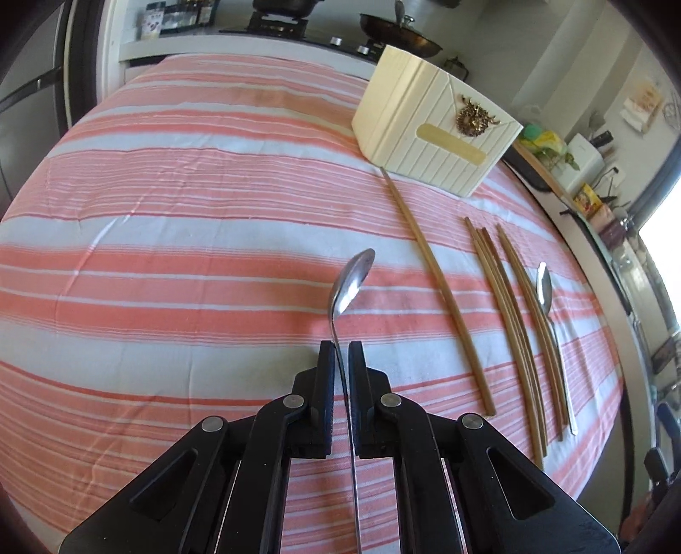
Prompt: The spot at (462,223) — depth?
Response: Approx. 25.1 cm.

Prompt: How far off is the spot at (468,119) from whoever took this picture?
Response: Approx. 19.9 cm.

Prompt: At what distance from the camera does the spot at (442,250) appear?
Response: Approx. 20.8 cm.

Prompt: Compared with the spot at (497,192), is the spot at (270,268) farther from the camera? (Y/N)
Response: N.

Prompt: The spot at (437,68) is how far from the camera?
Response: Approx. 15.9 cm.

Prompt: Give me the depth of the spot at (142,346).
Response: Approx. 9.3 cm.

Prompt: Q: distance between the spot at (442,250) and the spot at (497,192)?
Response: Approx. 26.9 cm.

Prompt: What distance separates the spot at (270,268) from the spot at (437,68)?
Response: Approx. 21.6 cm.

